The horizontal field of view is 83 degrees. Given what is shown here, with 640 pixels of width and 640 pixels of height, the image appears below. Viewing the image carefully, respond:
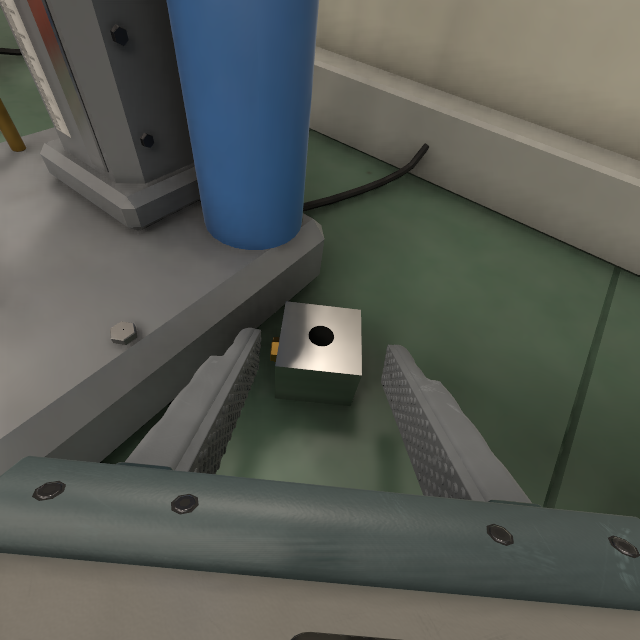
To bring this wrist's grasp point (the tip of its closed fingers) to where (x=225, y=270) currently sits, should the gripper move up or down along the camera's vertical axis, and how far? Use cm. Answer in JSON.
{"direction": "up", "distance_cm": 5.1}

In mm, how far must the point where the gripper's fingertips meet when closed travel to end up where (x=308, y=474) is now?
69

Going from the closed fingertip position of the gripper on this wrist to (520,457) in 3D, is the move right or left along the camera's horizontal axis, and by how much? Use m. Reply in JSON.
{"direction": "right", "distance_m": 0.126}

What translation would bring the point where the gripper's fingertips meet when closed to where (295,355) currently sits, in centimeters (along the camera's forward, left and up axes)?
(0.6, 1.6, 0.0)

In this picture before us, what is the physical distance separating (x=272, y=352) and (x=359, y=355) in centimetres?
5.5

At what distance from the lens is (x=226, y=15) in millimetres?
144

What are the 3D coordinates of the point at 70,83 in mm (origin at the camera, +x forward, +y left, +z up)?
(186, 128, 121)

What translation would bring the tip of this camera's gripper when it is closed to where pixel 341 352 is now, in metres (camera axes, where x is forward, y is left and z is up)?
(0.010, -0.012, 0.001)

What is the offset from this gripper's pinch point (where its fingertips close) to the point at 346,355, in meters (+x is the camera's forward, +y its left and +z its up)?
(0.009, -0.014, 0.000)

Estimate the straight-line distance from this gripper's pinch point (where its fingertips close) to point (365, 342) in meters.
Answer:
0.075

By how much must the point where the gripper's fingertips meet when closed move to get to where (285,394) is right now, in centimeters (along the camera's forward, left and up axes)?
(2.5, 2.3, -2.7)

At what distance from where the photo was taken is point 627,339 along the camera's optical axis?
0.304 m

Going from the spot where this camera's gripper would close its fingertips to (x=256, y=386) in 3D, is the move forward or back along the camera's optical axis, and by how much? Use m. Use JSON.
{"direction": "forward", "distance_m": 0.035}

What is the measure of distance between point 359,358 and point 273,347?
2.19 inches

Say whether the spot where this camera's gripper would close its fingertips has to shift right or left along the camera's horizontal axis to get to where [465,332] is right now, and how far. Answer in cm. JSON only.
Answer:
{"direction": "right", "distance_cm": 11.5}

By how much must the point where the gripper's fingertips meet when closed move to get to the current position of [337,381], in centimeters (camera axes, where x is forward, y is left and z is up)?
(0.9, -0.9, -1.6)

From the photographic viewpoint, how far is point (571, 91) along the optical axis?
1.128 ft

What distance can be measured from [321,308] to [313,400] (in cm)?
6.0

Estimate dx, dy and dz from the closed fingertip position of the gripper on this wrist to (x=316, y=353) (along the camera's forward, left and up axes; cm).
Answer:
(0.8, 0.3, 0.1)

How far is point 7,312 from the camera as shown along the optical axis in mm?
187
